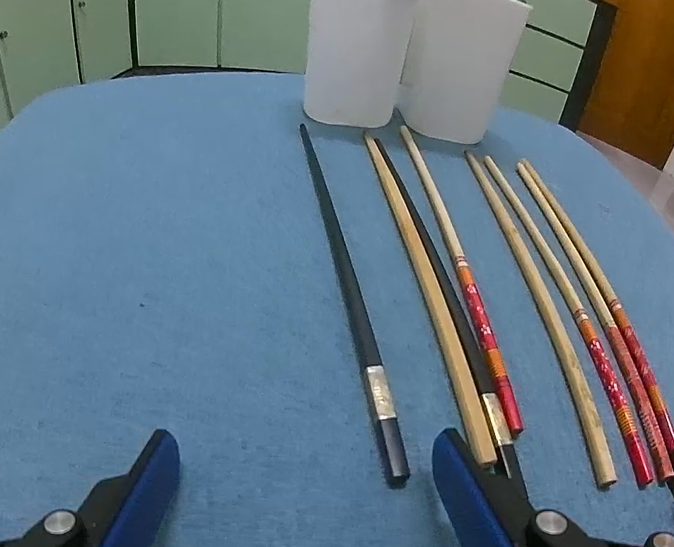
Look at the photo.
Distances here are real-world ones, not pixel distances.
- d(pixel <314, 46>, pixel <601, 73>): 249.0 cm
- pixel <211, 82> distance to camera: 35.4 cm
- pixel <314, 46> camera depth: 26.7 cm
